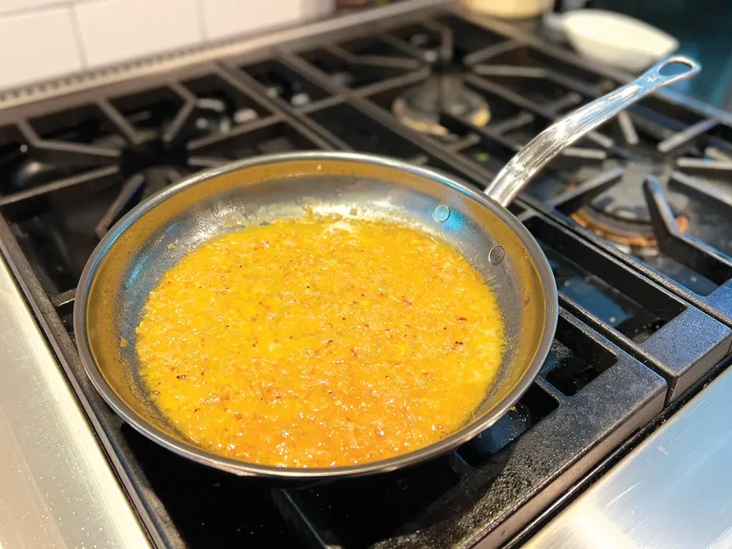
depth of the yellow sauce	59.7 cm
depth of the stove burner cap at pixel <630, 210>	74.2 cm
depth of the pan handle	67.0 cm
the yellow sauce longest visible dimension	22.1 cm
